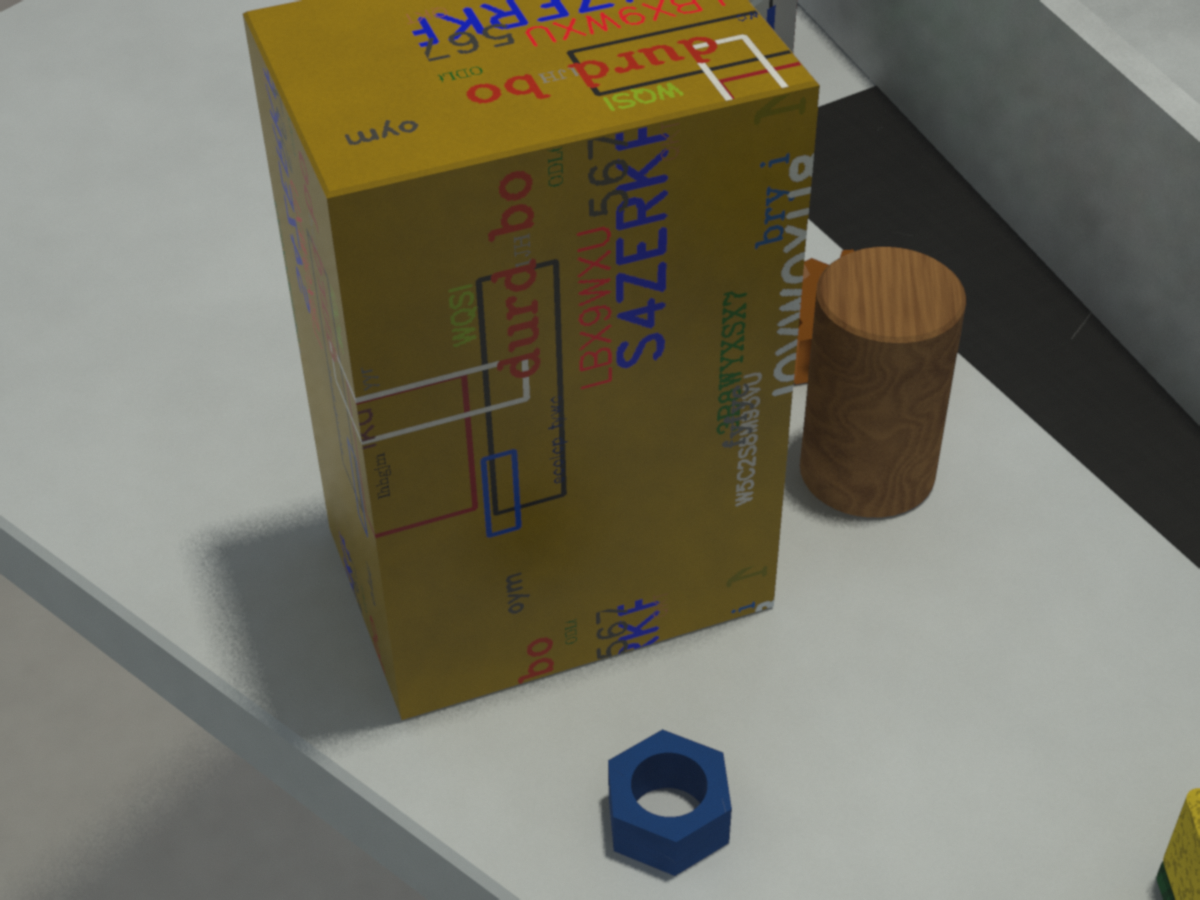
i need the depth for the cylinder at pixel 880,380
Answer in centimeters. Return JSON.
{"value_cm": 43.4}
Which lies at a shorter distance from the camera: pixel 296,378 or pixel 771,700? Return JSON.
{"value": "pixel 771,700"}
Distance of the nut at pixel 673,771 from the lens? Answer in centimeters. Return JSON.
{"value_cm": 40.5}
